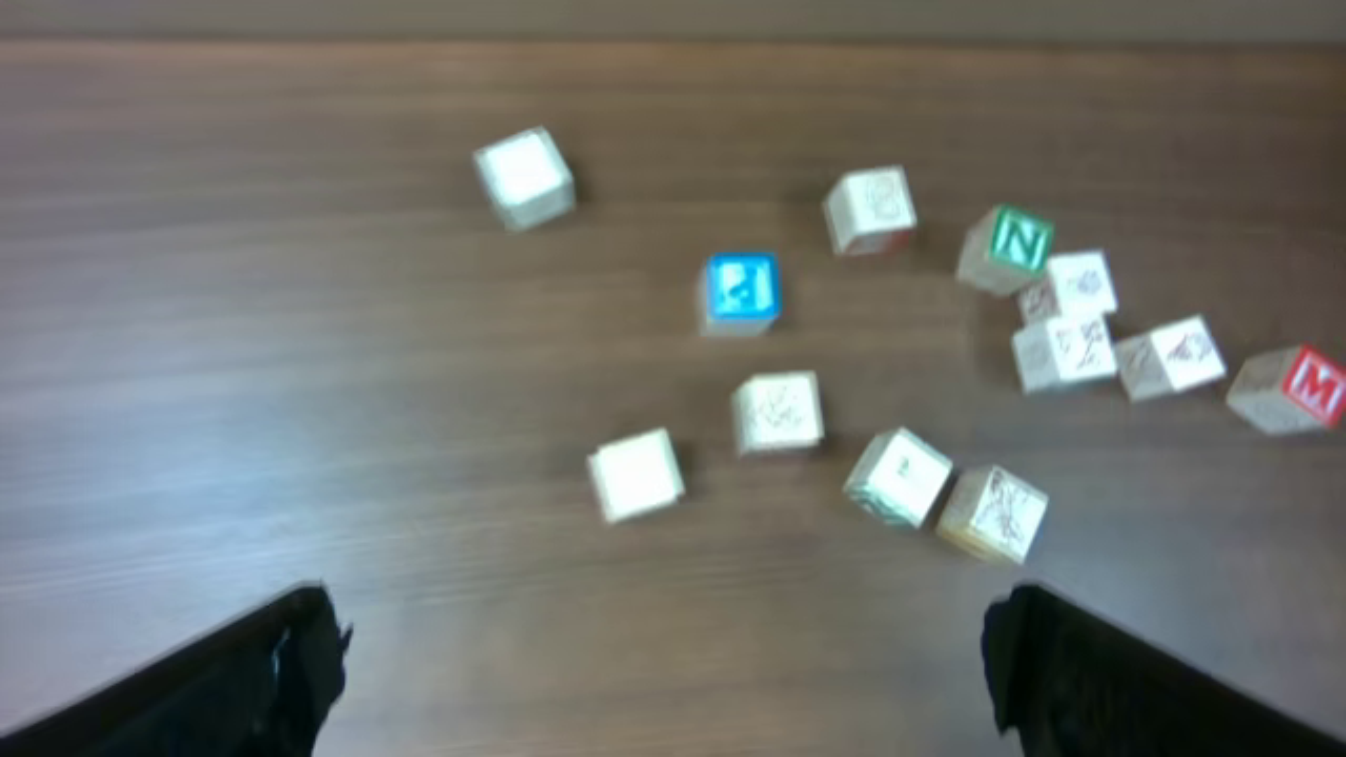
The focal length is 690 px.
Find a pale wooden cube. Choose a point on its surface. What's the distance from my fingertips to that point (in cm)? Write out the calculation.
Where the fingertips would meet: at (669, 622), depth ≈ 9.5 cm
Pale wooden cube: at (1288, 392), depth ≈ 32.1 cm
Forward = object depth - fingertip depth = 32.1 - 9.5 = 22.6 cm
Right of the fingertips ≈ 29.2 cm
Down from the fingertips ≈ -2.8 cm
Straight-line distance = sqrt(forward^2 + right^2 + down^2) = sqrt(22.6^2 + 29.2^2 + (-2.8)^2) = 37.0 cm
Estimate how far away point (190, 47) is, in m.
0.347
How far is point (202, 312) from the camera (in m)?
0.318
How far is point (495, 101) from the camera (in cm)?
35.5
